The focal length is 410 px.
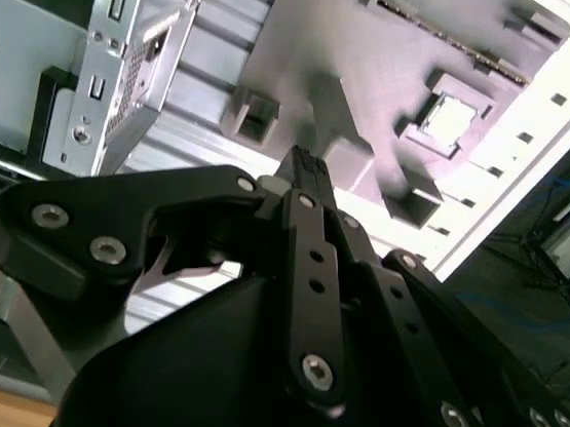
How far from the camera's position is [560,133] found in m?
0.37

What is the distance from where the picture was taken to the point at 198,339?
0.07 m

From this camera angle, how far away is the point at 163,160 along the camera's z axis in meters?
0.39

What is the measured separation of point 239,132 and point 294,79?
0.217ft

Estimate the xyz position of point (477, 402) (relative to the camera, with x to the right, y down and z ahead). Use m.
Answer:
(0.042, 0.042, 0.091)

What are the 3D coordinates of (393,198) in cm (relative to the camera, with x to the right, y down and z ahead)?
(10.7, -1.5, 40.4)

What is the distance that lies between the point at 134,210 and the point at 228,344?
35 millimetres

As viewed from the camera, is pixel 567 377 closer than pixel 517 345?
No

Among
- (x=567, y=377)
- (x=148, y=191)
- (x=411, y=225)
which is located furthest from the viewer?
(x=567, y=377)

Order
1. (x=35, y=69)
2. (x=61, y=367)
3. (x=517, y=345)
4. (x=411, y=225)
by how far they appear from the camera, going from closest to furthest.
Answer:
(x=61, y=367) < (x=35, y=69) < (x=411, y=225) < (x=517, y=345)

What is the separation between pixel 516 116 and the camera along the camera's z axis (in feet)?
1.19

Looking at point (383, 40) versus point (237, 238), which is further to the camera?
point (383, 40)

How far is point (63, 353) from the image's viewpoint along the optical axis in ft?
0.21

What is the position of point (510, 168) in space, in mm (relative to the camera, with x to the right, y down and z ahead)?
(216, -43, 392)

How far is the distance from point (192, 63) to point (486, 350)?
1.036 ft

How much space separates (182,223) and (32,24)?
146mm

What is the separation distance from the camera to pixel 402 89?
1.126ft

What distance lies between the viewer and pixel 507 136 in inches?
14.70

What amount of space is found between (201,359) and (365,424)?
2.9 cm

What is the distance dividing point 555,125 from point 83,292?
41.8 cm

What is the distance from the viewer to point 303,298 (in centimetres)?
8.0

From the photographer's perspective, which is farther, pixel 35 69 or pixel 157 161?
pixel 157 161

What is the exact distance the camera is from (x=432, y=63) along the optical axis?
0.33 m
